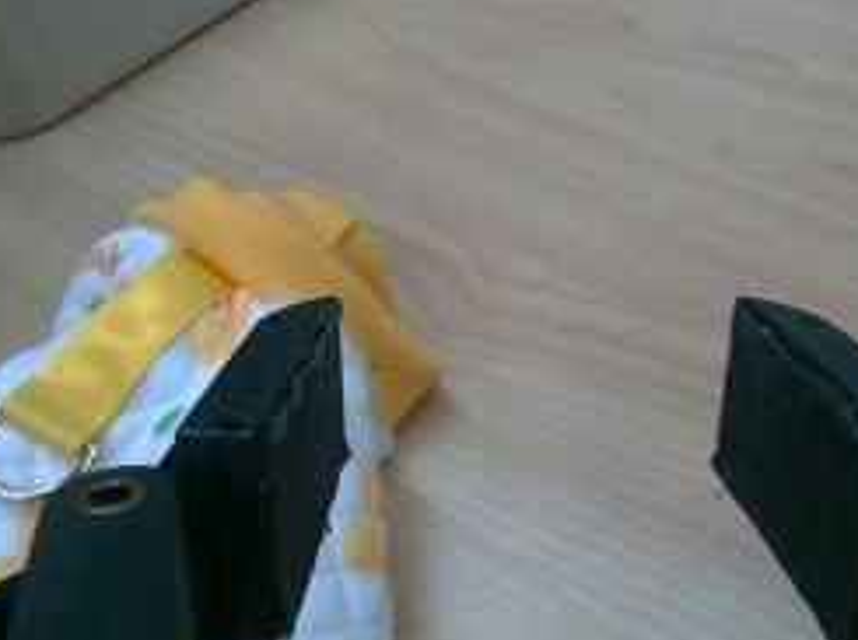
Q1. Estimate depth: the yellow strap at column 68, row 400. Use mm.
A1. 159 mm.

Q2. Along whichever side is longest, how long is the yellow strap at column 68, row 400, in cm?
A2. 5.4 cm.

